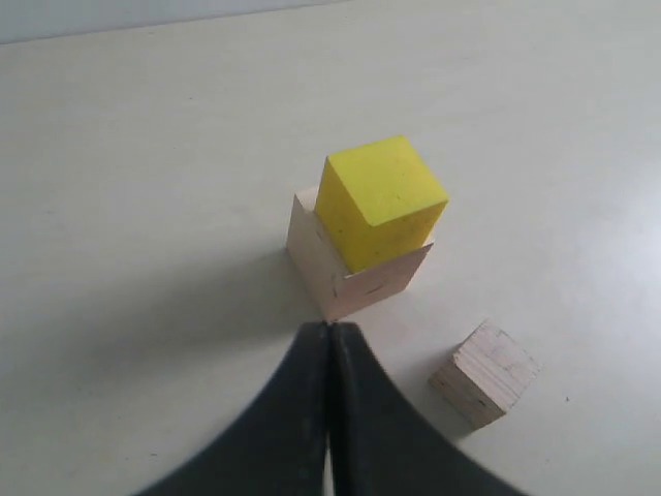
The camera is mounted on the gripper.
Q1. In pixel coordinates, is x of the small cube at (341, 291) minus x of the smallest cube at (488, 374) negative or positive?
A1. negative

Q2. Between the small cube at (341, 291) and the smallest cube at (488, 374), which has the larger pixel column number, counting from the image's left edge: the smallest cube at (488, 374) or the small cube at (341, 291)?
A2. the smallest cube

